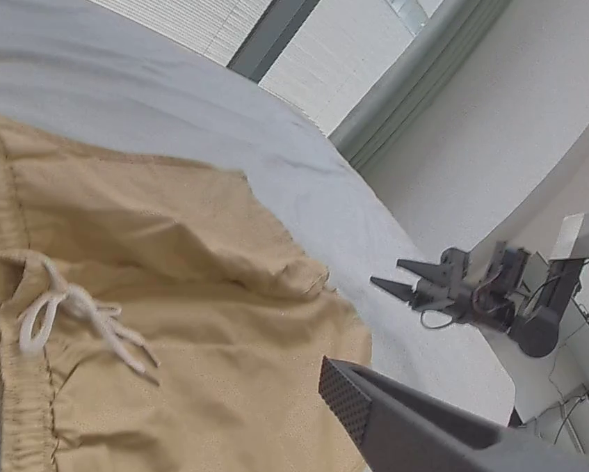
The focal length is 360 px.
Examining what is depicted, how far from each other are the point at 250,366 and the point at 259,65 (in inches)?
55.58

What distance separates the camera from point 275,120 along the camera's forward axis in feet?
3.86

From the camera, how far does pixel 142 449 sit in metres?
0.20

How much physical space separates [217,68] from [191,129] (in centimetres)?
71.2

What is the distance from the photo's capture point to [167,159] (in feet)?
1.53

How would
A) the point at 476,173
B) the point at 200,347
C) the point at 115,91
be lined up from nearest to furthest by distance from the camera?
the point at 200,347, the point at 115,91, the point at 476,173

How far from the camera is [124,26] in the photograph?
0.84 m

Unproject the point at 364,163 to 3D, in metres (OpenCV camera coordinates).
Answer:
(0.428, -0.415, 2.216)

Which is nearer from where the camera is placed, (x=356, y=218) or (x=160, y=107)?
(x=160, y=107)

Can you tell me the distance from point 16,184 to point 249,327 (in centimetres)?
26.2

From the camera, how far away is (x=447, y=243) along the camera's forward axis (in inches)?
80.91

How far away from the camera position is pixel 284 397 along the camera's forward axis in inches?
13.91

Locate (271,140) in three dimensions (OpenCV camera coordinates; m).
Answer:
(-0.053, -0.251, 0.949)

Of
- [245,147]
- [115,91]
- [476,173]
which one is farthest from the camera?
[476,173]

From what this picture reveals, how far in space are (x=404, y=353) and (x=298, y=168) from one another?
1.677 ft

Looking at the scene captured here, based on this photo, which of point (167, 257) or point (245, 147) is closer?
point (167, 257)

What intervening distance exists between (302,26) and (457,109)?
42.33 inches

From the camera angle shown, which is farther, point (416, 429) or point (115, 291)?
point (115, 291)

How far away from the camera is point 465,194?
2029 mm

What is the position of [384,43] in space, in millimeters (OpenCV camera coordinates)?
(512, -938, 1761)

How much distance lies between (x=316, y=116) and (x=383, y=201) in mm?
663

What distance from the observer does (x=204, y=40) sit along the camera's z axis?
53.12 inches

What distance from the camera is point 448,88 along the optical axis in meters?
2.06
